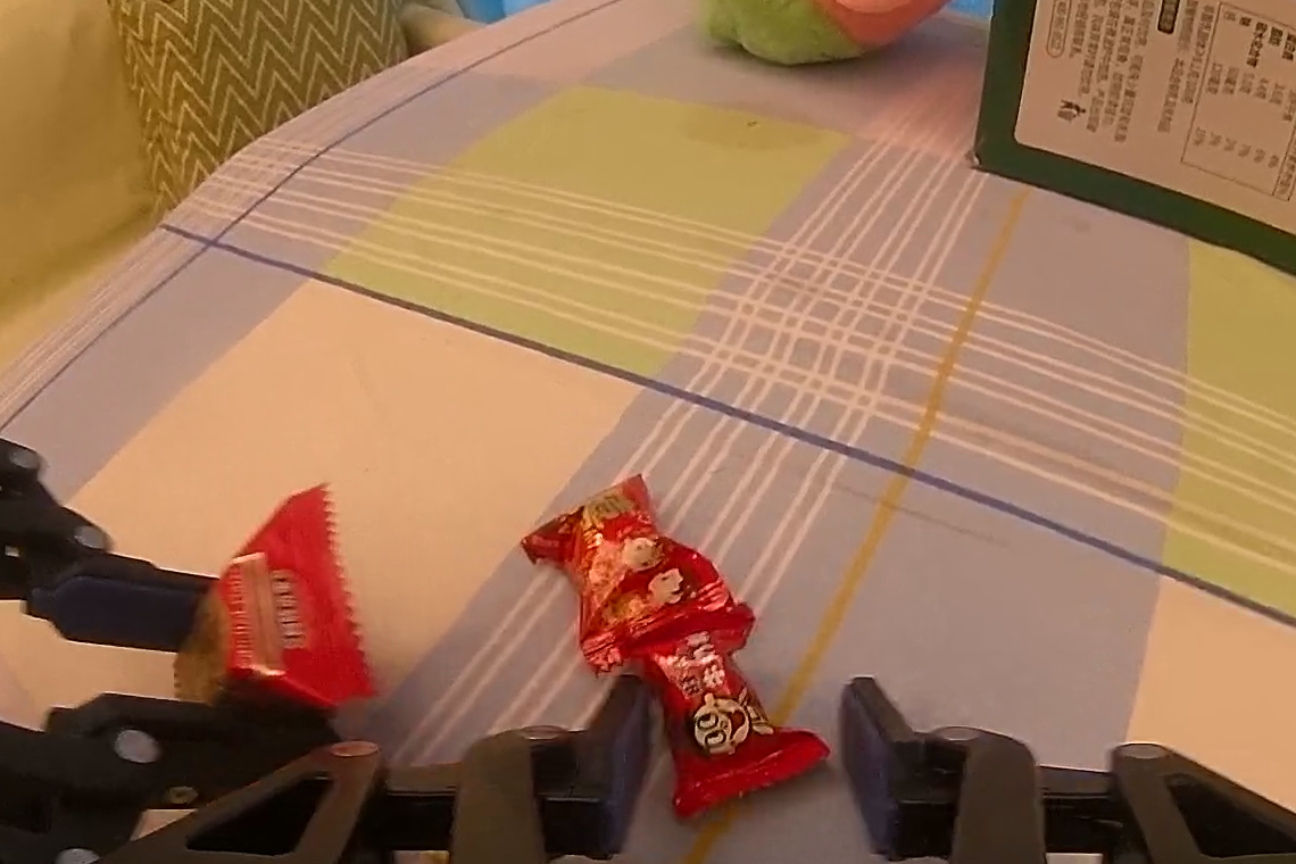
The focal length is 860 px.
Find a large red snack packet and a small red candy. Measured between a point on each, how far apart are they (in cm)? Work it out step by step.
Large red snack packet: at (648, 591), depth ≈ 17.2 cm
Small red candy: at (276, 628), depth ≈ 12.8 cm
Difference in the image plane ≈ 6.0 cm
Depth difference = 17.2 − 12.8 = 4.4 cm
Total distance = √(difference in the image plane² + depth difference²) = √(6.0² + 4.4²) = 7.4 cm
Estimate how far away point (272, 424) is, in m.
0.230
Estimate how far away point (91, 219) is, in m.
0.870
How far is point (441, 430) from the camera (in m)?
0.227
